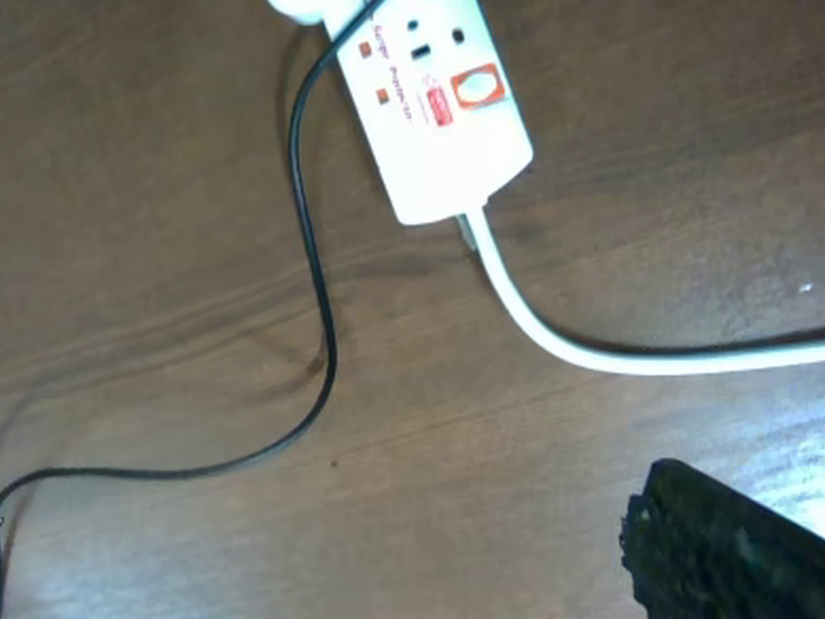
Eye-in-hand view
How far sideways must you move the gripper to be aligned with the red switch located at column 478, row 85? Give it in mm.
That's 68mm right.

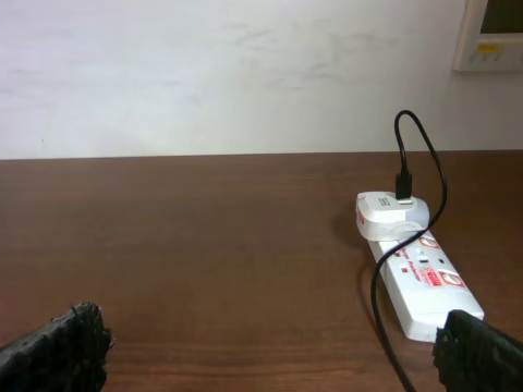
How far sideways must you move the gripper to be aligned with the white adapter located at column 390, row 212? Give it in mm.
That's 113mm right.

